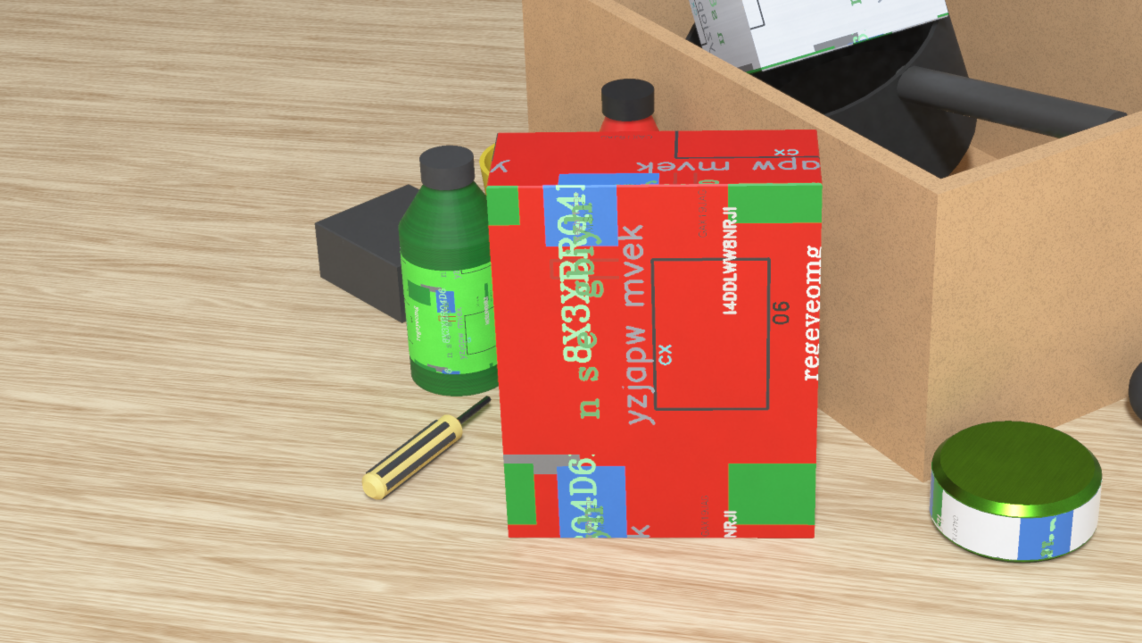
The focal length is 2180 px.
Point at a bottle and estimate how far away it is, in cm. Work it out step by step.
Location: (449, 278)
Edge pixels: (438, 147), (454, 395)
Span in the image = √((454 - 438)² + (395 - 147)²) = 249 px
True span ≈ 14.3 cm
Distance from the camera = focal length · true span / span in the image = 2180 · 14.3 / 249 = 125.2 cm
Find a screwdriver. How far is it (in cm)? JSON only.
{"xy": [416, 454], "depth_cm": 116.7}
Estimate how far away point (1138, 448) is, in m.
1.170
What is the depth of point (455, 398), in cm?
124.0
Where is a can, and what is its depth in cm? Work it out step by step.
Location: (1015, 491)
Edge pixels: (930, 485), (1100, 497)
Span in the image = √((1100 - 930)² + (497 - 485)²) = 170 px
True span ≈ 8.3 cm
Distance from the camera = focal length · true span / span in the image = 2180 · 8.3 / 170 = 106.4 cm
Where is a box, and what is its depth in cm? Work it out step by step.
Location: (657, 331)
Edge pixels: (654, 131), (654, 538)
Span in the image = 538 - 131 = 407 px
True span ≈ 21.0 cm
Distance from the camera = focal length · true span / span in the image = 2180 · 21.0 / 407 = 112.5 cm
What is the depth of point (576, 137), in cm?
106.3
